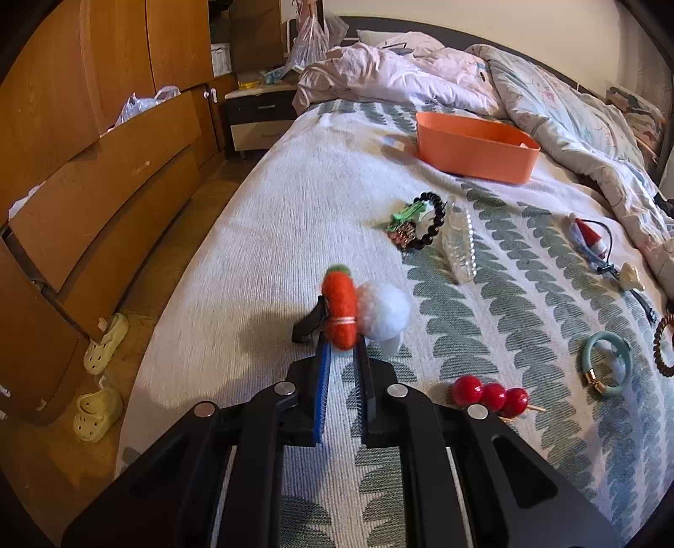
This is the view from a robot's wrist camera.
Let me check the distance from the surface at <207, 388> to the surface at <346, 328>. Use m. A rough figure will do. 0.11 meters.
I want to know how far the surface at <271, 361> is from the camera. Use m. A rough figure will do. 0.15 meters.
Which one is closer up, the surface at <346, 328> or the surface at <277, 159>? The surface at <346, 328>.
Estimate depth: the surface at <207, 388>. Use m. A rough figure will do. 0.14 meters.
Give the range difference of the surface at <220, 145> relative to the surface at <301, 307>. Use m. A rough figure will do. 1.13 meters.
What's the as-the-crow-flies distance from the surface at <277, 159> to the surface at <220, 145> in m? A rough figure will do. 1.26 meters.
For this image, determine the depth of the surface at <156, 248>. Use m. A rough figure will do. 0.87 meters.
